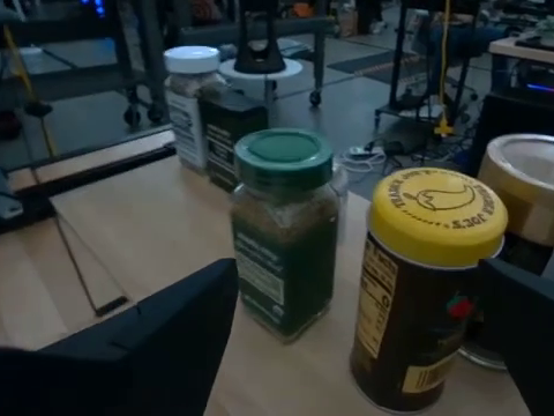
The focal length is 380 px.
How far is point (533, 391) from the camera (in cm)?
8.1
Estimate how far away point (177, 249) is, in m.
0.27
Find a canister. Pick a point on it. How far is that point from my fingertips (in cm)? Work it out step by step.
Where the fingertips would meet: pixel (356, 274), depth ≈ 10.9 cm
Canister: pixel (436, 212), depth ≈ 12.9 cm
Forward = object depth - fingertip depth = 12.9 - 10.9 = 2.0 cm
Right of the fingertips ≈ 2.9 cm
Down from the fingertips ≈ -1.8 cm
Straight-line distance = sqrt(forward^2 + right^2 + down^2) = sqrt(2.0^2 + 2.9^2 + (-1.8)^2) = 4.0 cm
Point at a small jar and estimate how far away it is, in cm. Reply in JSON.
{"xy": [285, 197], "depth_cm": 16.6}
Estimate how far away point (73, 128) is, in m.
2.62
